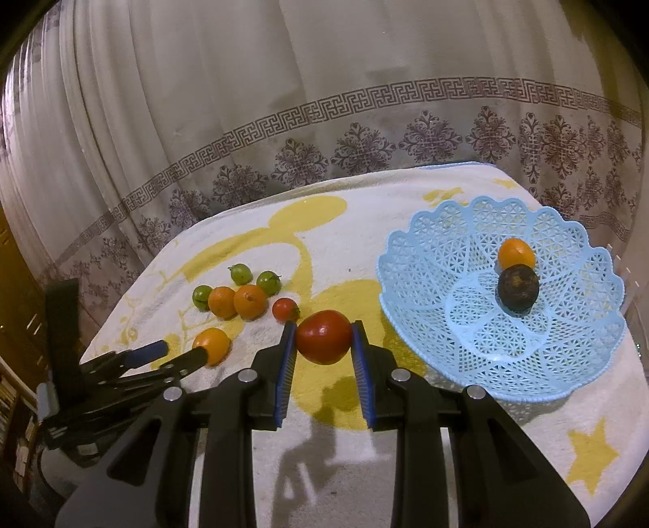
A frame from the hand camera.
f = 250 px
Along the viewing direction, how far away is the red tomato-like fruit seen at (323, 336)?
11.0 centimetres

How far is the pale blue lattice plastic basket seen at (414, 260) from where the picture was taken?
21.7 centimetres

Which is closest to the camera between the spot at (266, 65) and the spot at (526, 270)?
the spot at (526, 270)

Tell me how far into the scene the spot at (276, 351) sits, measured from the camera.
9.5 centimetres

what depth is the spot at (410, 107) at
43.0 centimetres

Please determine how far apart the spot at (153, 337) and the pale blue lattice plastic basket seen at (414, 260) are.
36.3 centimetres

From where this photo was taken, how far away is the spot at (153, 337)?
29.9 centimetres

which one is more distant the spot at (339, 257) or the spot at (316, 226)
the spot at (316, 226)

